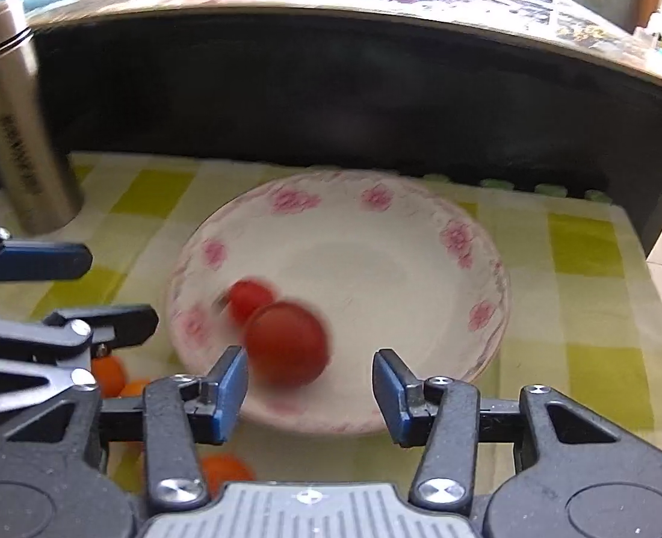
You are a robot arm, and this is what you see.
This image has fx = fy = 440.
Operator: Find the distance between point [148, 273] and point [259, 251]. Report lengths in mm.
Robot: approximately 76 millimetres
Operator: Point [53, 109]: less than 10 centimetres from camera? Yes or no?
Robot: no
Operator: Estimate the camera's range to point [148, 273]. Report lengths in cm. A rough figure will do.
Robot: approximately 28 centimetres
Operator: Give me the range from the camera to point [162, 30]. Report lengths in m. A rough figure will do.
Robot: approximately 0.28 metres
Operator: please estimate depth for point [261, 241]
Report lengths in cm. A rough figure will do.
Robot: approximately 28 centimetres
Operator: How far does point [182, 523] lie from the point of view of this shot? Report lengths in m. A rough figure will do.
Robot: approximately 0.04 metres
